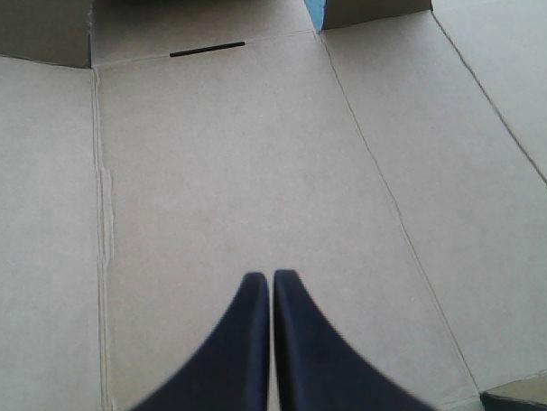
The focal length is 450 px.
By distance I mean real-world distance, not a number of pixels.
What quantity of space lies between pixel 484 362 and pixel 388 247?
0.254ft

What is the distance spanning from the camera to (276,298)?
10.0 centimetres

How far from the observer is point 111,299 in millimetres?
257

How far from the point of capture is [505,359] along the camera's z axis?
0.807 feet

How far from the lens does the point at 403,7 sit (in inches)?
14.58

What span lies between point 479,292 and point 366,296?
0.07 m

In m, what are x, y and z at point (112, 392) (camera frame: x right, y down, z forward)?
(-0.082, 0.095, 0.233)

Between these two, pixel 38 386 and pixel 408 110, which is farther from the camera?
pixel 408 110

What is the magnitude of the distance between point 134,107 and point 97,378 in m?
0.19

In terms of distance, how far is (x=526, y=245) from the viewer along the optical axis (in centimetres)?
27.5

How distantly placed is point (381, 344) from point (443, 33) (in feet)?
0.84

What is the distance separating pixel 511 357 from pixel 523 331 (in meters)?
0.02

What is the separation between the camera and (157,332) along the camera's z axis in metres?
0.25

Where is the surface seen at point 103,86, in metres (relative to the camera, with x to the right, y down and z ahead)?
(-0.130, -0.091, 0.337)

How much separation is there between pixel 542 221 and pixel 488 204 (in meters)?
0.03

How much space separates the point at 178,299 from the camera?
0.26 m

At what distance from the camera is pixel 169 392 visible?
6.8cm

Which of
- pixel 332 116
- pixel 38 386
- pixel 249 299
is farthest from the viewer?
pixel 332 116

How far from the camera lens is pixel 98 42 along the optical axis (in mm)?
360

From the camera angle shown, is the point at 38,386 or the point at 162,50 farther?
the point at 162,50

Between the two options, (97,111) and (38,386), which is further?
(97,111)

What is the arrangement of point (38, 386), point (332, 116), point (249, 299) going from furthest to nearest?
point (332, 116) > point (38, 386) > point (249, 299)

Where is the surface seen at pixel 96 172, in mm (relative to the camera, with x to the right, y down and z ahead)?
(-119, -22, 298)
